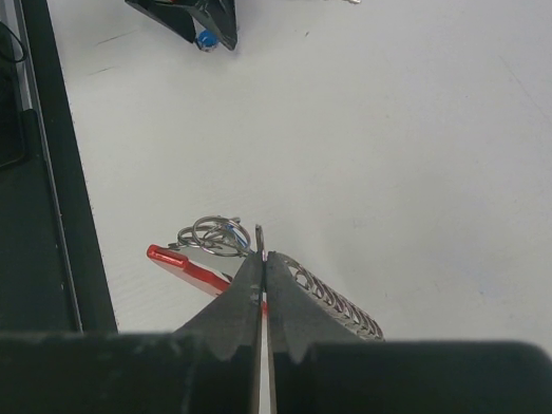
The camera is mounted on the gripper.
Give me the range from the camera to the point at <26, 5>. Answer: 50cm.
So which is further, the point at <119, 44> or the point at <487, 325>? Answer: The point at <119, 44>.
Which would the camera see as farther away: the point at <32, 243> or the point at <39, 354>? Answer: The point at <32, 243>.
